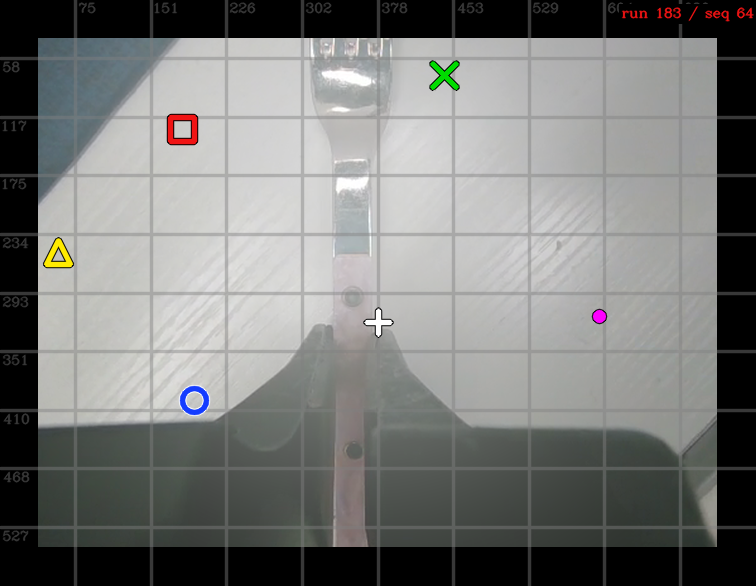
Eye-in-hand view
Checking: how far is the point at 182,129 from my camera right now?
~14.9 cm

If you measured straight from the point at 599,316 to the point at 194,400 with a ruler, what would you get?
~13.1 cm

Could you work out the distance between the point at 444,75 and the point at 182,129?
~8.2 cm

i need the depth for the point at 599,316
~15.6 cm

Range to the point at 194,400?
~15.7 cm

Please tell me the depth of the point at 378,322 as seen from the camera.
~15.5 cm

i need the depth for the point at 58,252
~15.1 cm

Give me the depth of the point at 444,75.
~14.8 cm

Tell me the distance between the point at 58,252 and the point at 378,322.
~10.2 cm

